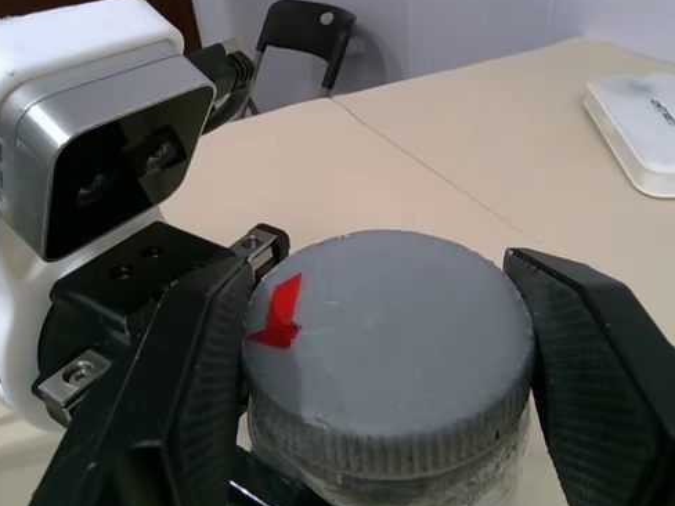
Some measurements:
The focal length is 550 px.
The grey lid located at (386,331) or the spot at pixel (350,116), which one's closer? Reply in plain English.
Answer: When the spot at pixel (350,116) and the grey lid located at (386,331) are compared by distance to the camera, the closer is the grey lid located at (386,331).
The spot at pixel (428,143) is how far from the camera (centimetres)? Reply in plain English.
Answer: From the viewpoint of this photo, the spot at pixel (428,143) is 53.0 centimetres away.
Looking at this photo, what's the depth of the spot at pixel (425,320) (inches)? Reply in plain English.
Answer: The z-distance from the camera to the spot at pixel (425,320) is 3.5 inches.
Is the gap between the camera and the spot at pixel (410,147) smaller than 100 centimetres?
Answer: yes
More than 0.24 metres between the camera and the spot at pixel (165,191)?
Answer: no
